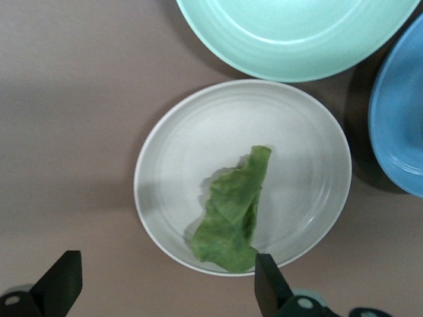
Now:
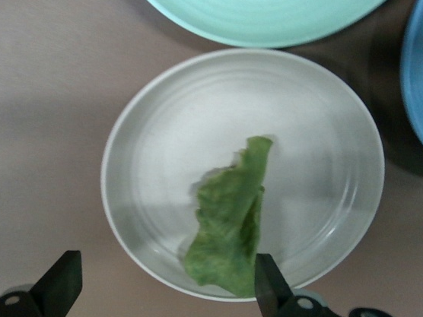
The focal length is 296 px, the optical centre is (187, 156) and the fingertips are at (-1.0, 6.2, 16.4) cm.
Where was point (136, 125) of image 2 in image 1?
[167, 127]
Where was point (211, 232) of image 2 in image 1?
[217, 219]
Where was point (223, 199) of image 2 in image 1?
[231, 192]
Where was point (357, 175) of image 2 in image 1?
[330, 182]
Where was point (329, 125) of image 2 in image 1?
[314, 142]
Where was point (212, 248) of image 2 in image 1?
[217, 231]
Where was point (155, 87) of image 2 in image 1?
[190, 101]
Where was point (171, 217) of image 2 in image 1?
[183, 204]
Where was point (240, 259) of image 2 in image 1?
[240, 240]
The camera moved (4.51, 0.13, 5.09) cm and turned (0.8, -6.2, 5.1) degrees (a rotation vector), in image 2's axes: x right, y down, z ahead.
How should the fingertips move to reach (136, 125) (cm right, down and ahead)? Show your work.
Same point in image 1: (167, 127)
Lens distortion: small
Corrected for the turn = (167, 127) rotated by (-0.8, 6.2, -5.1) degrees = (197, 132)
Disparity in x = 197 − 136 = 61 px
Pixels from centre = 197 − 187 = 10 px
Depth = (focal length × move right − pixels from centre × move ahead) ÷ disparity = (296 × 4.51 − 10 × 5.09) ÷ 61 = (1334.96 − 50.9) ÷ 61 = 1284.06 ÷ 61 = 21.1 cm
Right of the camera = (x − centre x) × depth ÷ focal length = (136 − 187) × 21.1 ÷ 296 = -3.6 cm
Down from the camera = (y − centre y) × depth ÷ focal length = (125 − 156) × 21.1 ÷ 296 = -2.2 cm
Offset = (right, down, depth) − fingertips = (-3.6, -2.2, 21.1) − (-1.0, 6.2, 16.4) = (-2.6, -8.4, 4.7) cm
Would the fingertips close on that exact spot? no
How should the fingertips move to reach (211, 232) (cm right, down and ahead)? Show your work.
Same point in image 1: (217, 219)
Lens distortion: small
Corrected for the turn = (217, 219) rotated by (-0.8, 6.2, -5.1) degrees = (256, 220)
Disparity in x = 256 − 211 = 45 px
Pixels from centre = 256 − 187 = 69 px
Depth = (focal length × move right − pixels from centre × move ahead) ÷ disparity = (296 × 4.51 − 69 × 5.09) ÷ 45 = (1334.96 − 351.21) ÷ 45 = 983.75 ÷ 45 = 21.9 cm
Right of the camera = (x − centre x) × depth ÷ focal length = (211 − 187) × 21.9 ÷ 296 = 1.8 cm
Down from the camera = (y − centre y) × depth ÷ focal length = (232 − 156) × 21.9 ÷ 296 = 5.6 cm
Offset = (right, down, depth) − fingertips = (1.8, 5.6, 21.9) − (-1.0, 6.2, 16.4) = (2.8, -0.6, 5.5) cm
Would the fingertips close on that exact spot? no
